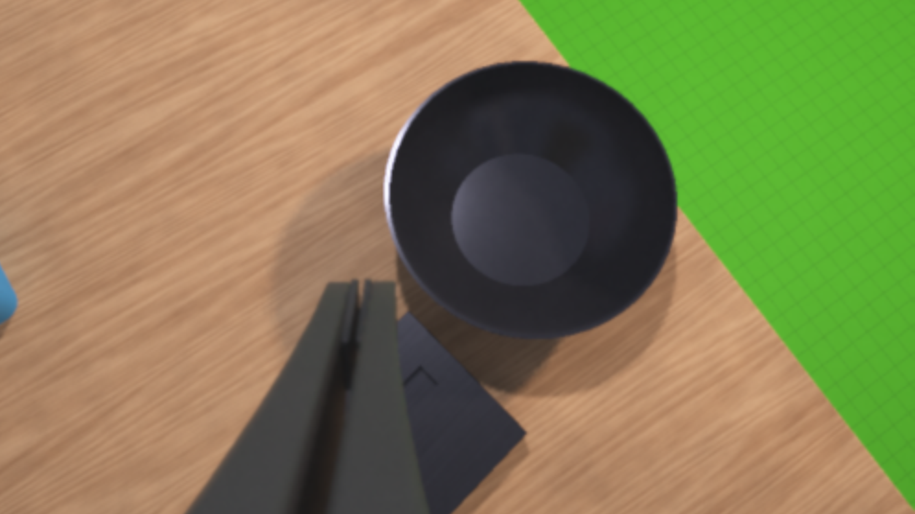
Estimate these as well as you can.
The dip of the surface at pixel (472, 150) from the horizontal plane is 39 degrees.
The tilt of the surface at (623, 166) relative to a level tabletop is 49 degrees.
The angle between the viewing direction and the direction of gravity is 14 degrees.
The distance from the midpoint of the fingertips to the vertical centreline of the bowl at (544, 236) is 12.2 centimeters.
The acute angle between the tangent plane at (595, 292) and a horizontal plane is 47 degrees.
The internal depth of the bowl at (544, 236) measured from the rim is 4.5 centimeters.
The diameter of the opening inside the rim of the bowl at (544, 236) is 14.5 centimeters.
